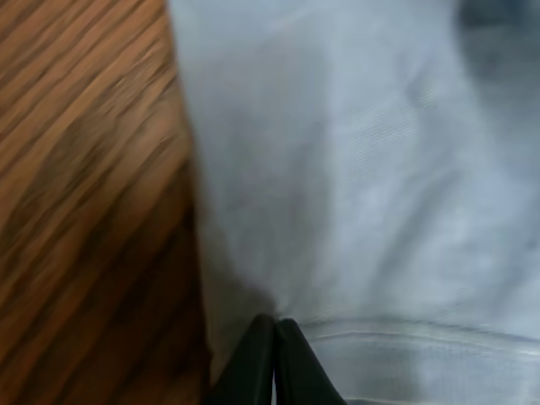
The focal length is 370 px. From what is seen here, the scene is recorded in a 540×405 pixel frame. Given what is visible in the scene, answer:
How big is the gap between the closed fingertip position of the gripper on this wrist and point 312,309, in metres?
0.015

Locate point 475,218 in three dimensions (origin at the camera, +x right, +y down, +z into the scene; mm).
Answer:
(66, 5, 115)

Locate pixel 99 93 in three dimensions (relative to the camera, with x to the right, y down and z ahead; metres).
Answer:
(-0.043, -0.028, 0.094)

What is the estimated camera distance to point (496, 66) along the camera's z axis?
0.118 metres

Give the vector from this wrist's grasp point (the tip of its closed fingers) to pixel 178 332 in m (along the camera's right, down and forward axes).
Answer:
(-0.026, 0.001, 0.004)

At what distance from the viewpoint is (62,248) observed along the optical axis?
93 mm

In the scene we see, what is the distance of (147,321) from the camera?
98 millimetres

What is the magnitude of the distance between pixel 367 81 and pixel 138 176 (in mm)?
70

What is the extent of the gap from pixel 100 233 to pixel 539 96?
5.69 inches

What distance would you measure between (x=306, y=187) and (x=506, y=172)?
2.76 inches

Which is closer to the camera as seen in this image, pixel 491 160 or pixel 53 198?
pixel 53 198

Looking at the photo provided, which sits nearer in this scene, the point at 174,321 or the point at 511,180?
the point at 174,321

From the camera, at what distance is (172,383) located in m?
0.099

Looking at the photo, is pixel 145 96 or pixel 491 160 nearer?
pixel 145 96

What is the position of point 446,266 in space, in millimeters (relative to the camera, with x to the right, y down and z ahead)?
(55, 20, 113)

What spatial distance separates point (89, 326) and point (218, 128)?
6.2 centimetres

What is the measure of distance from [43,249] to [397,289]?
9.8 cm

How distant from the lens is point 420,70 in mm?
111

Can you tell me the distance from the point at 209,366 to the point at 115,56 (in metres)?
0.086

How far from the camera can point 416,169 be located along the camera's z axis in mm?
111

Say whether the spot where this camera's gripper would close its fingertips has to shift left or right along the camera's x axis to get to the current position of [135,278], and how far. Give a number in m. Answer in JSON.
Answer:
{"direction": "left", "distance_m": 0.036}

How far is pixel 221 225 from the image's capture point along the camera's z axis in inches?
3.97

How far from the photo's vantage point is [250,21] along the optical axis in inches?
3.99

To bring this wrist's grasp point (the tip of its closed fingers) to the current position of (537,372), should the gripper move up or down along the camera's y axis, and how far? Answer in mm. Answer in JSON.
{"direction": "down", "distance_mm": 23}

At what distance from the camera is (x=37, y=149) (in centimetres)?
9.1
